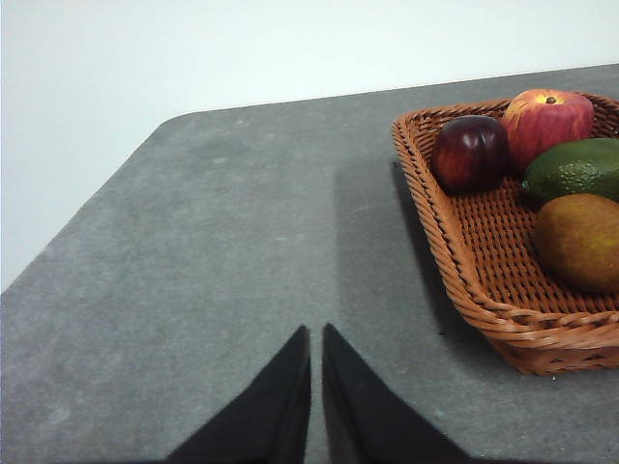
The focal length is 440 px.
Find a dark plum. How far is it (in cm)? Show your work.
Pixel: (471, 152)
Edges: (464, 116), (474, 192)
Size in pixels = sqrt((474 - 464)^2 + (192 - 116)^2) = 77 px
Real size: about 6.3 cm
Depth = focal length * real size / size in pixels = 440 * 6.3 / 77 = 36.0 cm
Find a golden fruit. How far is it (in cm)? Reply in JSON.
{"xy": [580, 242], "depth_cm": 25.3}
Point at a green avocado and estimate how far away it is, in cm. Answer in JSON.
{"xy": [577, 169], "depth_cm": 30.9}
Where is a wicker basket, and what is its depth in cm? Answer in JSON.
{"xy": [426, 213], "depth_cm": 27.9}
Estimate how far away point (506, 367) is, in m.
0.243
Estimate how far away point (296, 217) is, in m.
0.405
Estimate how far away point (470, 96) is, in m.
0.633
